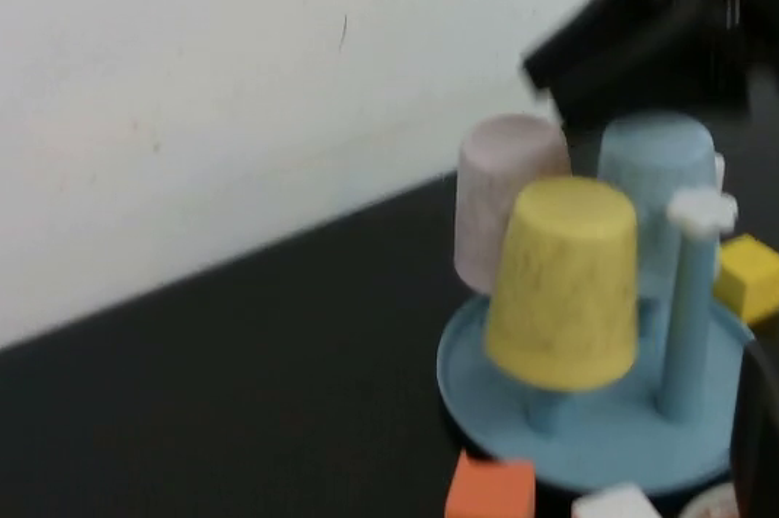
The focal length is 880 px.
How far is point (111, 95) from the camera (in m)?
0.533
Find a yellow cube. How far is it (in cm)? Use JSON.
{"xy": [754, 271], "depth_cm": 54.4}
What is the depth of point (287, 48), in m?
0.602
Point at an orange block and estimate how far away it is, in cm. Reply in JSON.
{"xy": [487, 489], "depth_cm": 40.0}
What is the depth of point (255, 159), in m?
0.619
